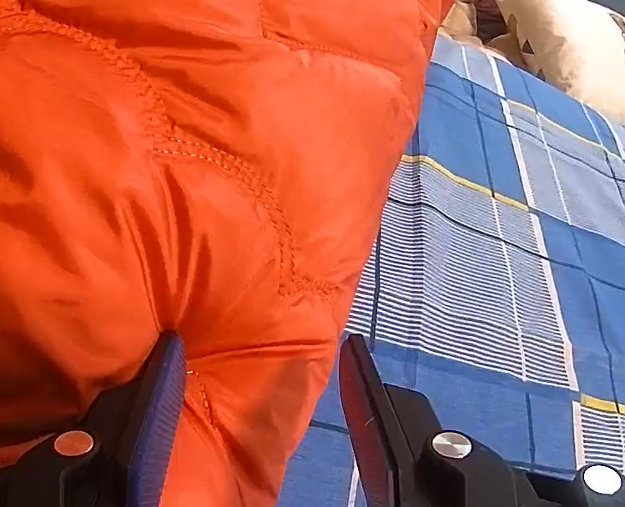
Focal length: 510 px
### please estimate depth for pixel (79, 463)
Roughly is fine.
7 centimetres.

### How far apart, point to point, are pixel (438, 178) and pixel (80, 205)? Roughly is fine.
29 centimetres.

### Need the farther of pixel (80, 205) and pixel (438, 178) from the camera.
Pixel (438, 178).

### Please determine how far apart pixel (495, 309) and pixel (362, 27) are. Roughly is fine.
20 centimetres.

